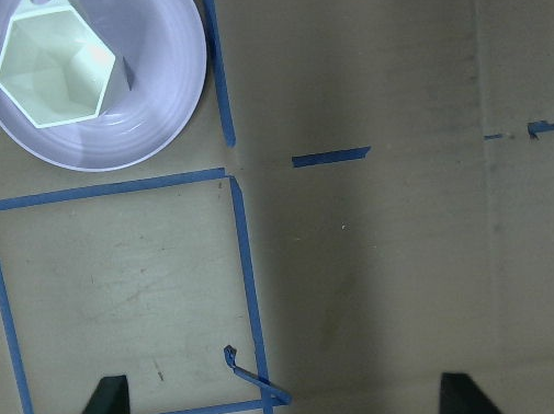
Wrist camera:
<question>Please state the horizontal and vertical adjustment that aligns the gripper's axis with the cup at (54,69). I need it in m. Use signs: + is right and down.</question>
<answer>-0.180, -0.139</answer>
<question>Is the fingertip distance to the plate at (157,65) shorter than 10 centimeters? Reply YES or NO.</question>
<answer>NO</answer>
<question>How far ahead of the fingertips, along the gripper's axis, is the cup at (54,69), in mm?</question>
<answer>295</answer>
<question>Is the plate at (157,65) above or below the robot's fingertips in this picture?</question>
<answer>above</answer>
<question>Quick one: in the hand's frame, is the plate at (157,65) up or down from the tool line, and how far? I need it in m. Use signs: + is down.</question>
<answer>-0.145</answer>
